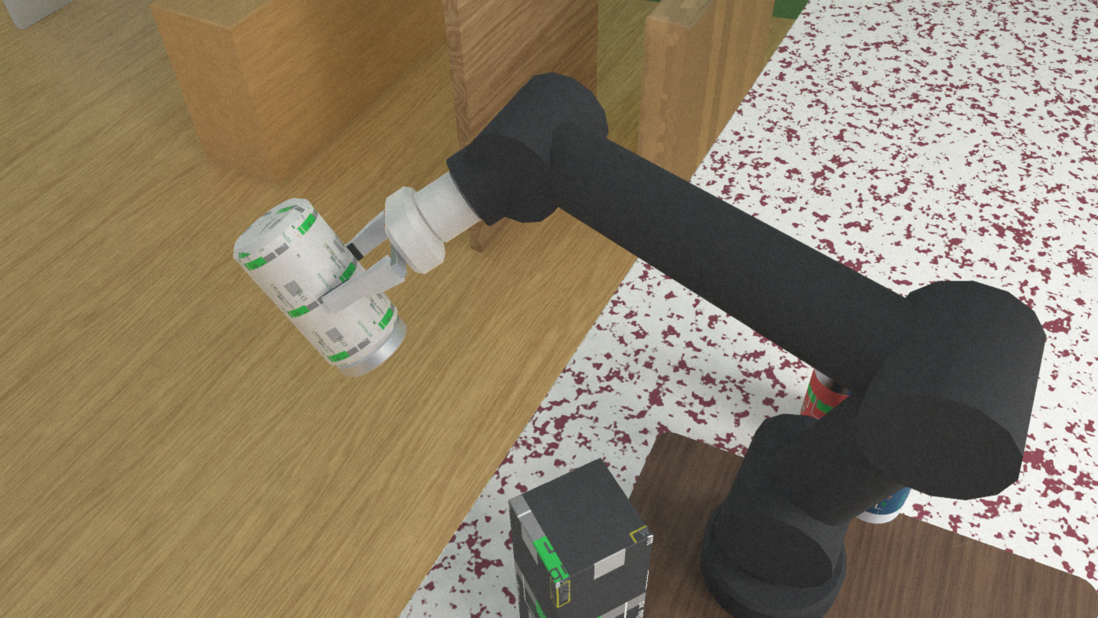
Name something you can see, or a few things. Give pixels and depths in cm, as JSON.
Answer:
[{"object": "jar", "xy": [309, 272], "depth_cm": 73.7}]

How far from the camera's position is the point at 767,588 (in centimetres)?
71.1

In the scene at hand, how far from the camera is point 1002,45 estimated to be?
4.247ft

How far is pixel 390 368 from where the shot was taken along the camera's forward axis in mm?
1782

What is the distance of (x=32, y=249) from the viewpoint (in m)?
2.04

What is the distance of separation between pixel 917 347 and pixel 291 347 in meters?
1.50

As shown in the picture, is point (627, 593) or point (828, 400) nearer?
point (627, 593)

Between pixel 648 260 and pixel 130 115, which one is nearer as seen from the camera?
pixel 648 260

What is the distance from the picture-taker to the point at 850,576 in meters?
0.75

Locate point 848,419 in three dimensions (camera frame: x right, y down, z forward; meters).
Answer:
(0.189, 0.070, 0.569)

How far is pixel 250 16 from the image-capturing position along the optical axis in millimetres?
1902

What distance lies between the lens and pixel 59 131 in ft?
7.67

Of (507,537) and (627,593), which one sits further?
(507,537)

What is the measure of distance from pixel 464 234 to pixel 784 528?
1.49m

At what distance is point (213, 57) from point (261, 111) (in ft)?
0.49

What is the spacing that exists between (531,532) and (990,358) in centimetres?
28.7

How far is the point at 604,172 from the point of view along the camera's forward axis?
26.49 inches

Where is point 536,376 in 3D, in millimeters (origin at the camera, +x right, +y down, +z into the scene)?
(-25, 132, 1760)
